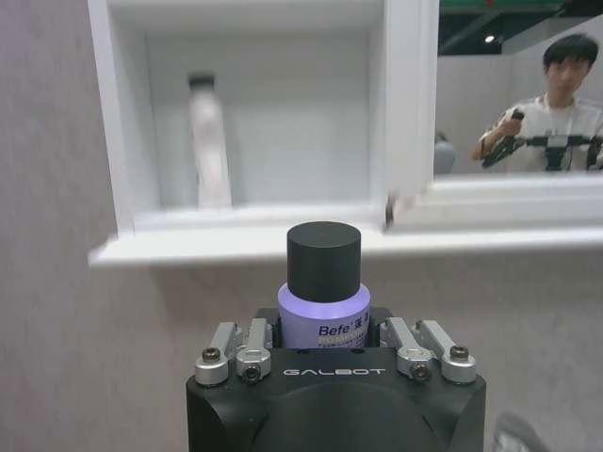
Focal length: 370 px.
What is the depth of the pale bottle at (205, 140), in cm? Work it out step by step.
Actual size ≈ 3.5 cm
Edges: (192, 142), (224, 139)
Size in the image = √((224 - 192)² + (142 - 139)²) = 32 px
Distance = focal length × actual size / size in the image = 370 × 3.5 / 32 = 40.5 cm
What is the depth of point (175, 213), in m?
0.386
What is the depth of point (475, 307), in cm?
51.7
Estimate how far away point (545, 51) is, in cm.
38.0
